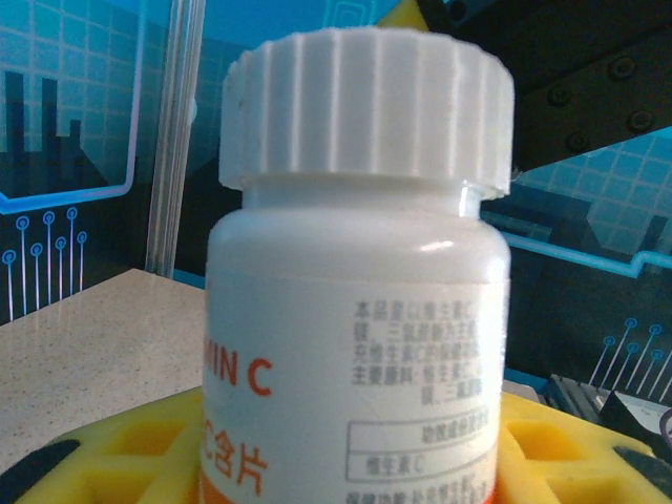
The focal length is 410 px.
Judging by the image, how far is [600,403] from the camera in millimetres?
629

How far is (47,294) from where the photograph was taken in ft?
1.814

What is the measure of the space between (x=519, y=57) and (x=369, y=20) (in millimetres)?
563

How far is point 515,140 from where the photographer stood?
0.133m

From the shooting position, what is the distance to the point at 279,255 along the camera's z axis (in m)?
0.046

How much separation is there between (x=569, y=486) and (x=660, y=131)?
2.316 ft

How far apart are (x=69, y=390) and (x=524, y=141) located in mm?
481

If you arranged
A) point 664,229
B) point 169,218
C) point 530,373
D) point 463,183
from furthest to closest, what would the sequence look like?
point 169,218 > point 530,373 > point 664,229 > point 463,183

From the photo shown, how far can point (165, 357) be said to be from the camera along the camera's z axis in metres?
0.510

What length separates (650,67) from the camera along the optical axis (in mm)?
103

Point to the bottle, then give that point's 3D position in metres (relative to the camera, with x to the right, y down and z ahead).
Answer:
(357, 347), at (0.002, 0.010, 0.044)

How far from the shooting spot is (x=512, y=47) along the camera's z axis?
0.393ft

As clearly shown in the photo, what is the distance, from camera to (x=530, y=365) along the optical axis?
690mm

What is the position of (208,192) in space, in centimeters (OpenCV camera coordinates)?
(-22.9, -10.5, 73.2)

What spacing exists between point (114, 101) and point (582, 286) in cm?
76.1

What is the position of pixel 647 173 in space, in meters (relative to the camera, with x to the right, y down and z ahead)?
(0.457, -0.114, 0.594)

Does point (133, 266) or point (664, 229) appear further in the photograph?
point (133, 266)

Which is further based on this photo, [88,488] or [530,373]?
[530,373]
